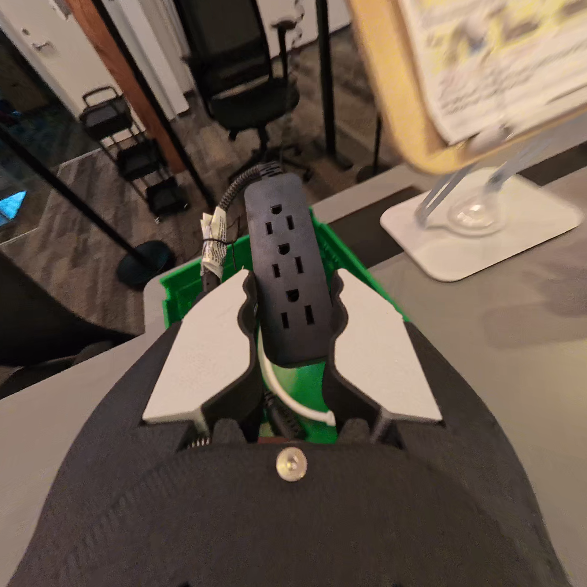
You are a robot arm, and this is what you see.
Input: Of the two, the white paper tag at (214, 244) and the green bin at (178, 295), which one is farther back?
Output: The green bin
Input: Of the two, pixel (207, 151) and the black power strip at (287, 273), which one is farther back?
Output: Pixel (207, 151)
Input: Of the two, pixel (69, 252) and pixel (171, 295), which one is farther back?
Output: Pixel (69, 252)
